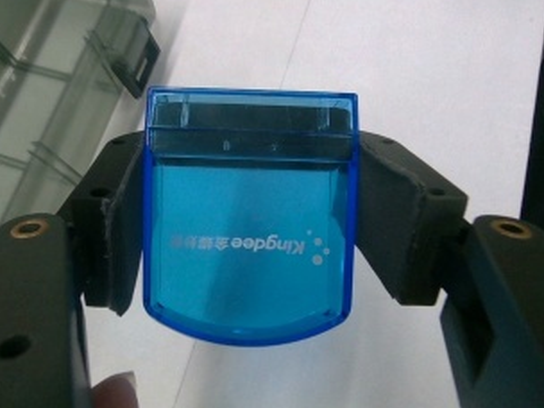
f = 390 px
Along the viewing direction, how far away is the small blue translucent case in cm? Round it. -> 8 cm
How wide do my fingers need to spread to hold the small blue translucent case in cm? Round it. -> 5 cm
